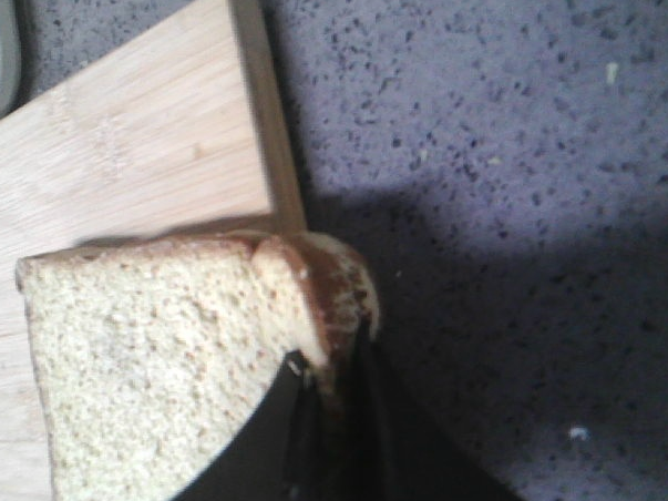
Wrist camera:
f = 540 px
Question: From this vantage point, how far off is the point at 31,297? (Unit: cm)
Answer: 17.9

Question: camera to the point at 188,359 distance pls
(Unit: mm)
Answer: 142

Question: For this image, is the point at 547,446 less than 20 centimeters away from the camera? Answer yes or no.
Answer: Yes

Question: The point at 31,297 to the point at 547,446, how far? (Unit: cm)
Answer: 16.1

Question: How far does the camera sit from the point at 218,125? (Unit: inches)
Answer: 6.3

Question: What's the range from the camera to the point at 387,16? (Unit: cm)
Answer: 14.9

